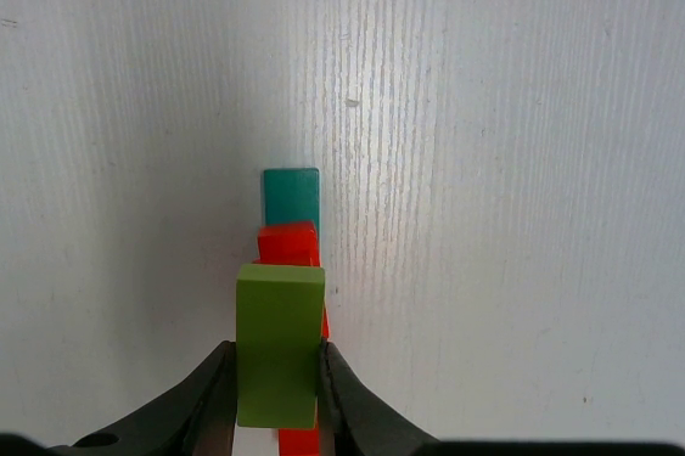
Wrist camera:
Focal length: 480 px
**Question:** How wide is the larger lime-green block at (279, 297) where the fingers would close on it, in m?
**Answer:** The real-world width of the larger lime-green block at (279, 297) is close to 0.024 m.

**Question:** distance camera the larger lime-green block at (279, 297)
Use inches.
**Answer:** The z-distance from the camera to the larger lime-green block at (279, 297) is 5.2 in.

